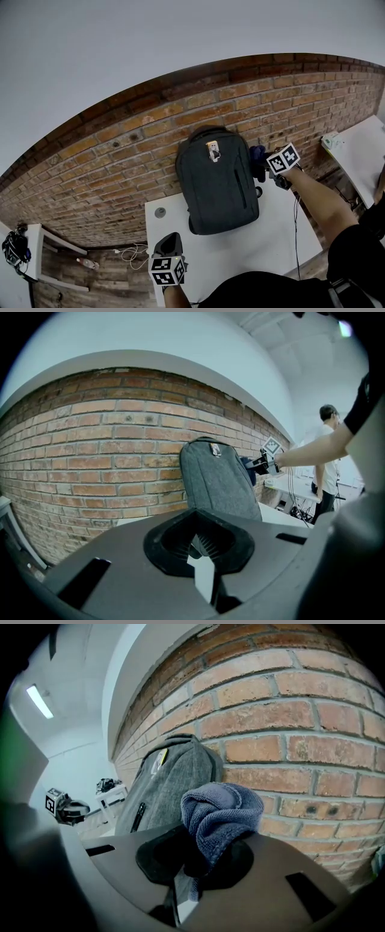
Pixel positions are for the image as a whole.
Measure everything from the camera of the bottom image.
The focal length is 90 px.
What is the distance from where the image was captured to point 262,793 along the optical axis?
0.538 ft

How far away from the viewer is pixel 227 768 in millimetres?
197

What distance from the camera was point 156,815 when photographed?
11.0cm

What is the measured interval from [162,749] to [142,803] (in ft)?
0.457

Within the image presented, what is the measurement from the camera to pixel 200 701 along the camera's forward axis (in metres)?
0.176

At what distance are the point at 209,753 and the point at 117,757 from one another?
1782 millimetres

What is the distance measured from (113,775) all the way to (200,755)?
3.457 meters

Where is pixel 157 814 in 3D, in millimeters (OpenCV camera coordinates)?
(-52, 49, 110)

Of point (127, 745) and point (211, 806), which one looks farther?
point (127, 745)

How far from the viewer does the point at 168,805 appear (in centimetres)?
11.2

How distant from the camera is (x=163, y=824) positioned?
10.5 cm

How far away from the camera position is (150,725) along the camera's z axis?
1.078ft

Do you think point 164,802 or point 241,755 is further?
point 241,755

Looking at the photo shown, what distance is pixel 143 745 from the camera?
421 mm

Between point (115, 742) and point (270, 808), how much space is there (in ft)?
5.015

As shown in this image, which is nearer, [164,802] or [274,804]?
[164,802]

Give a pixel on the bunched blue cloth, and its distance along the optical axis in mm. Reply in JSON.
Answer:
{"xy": [219, 817], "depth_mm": 76}

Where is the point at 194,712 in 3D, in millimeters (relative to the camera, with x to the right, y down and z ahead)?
(-6, -160, 196)
